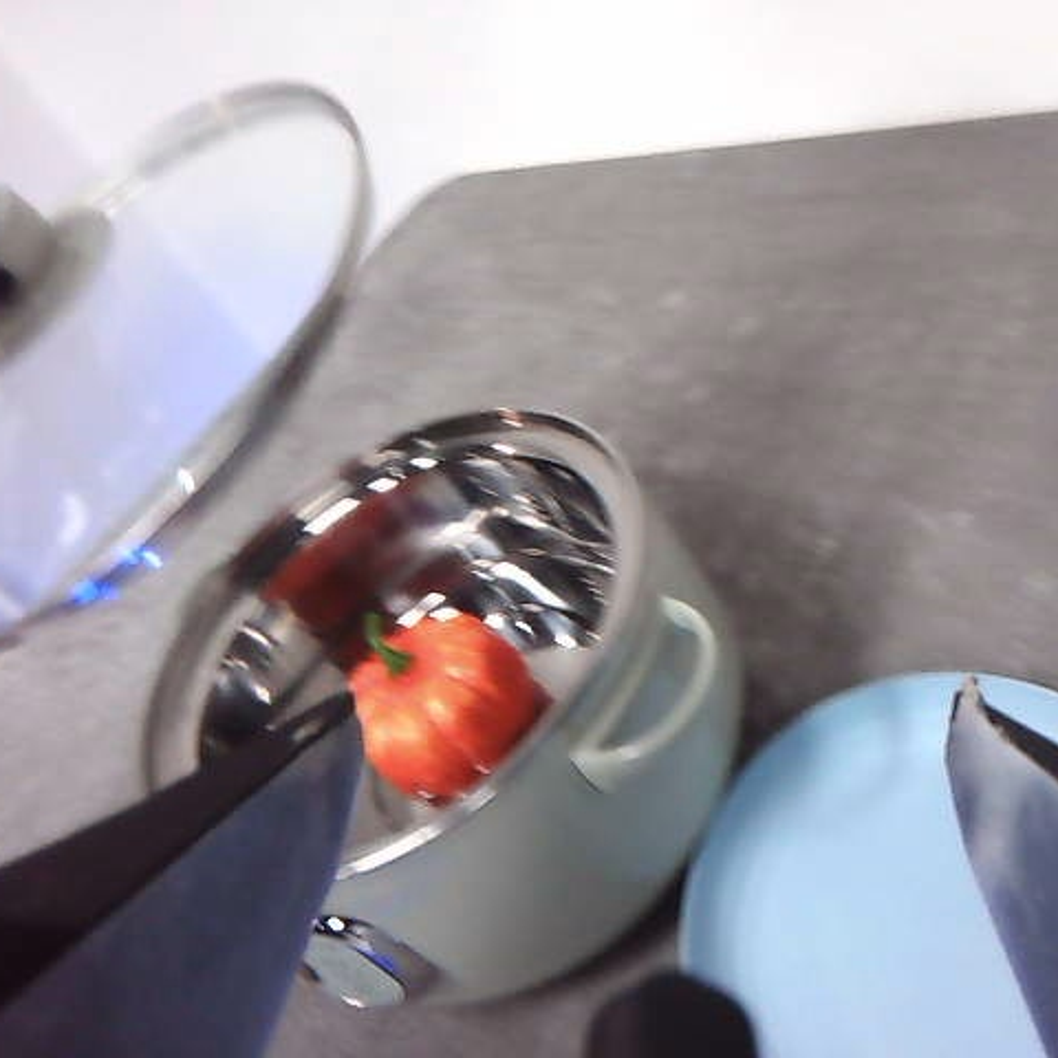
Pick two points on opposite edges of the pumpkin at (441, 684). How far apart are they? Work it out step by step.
Actual span ≈ 7.3 cm
Endpoints: (373, 765), (489, 629)
Apparent span = √((489 − 373)² + (765 − 629)²) = 179 px
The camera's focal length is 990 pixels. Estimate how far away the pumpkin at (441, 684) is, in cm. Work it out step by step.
Depth = focal length × actual span / apparent span = 990 × 7.3 / 179 = 40.4 cm
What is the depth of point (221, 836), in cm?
9.0
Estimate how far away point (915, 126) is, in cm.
75.7
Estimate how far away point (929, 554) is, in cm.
49.2
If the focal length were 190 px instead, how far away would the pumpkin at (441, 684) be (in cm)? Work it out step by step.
Depth = focal length × actual span / apparent span = 190 × 7.3 / 179 = 7.7 cm
